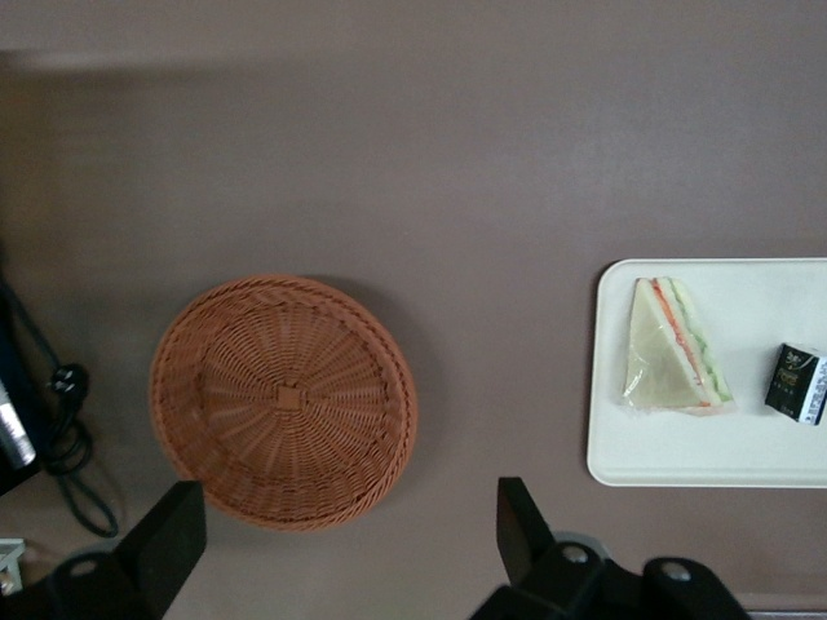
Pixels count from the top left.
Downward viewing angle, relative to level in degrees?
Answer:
78°
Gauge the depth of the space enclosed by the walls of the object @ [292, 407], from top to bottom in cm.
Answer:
4.3 centimeters
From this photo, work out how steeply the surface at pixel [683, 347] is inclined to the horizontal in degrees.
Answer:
1°
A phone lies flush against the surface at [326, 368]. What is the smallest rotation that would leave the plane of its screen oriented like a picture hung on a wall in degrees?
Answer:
87°
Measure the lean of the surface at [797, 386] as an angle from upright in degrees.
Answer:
4°
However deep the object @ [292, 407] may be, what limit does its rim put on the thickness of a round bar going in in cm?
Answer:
27.6 centimeters
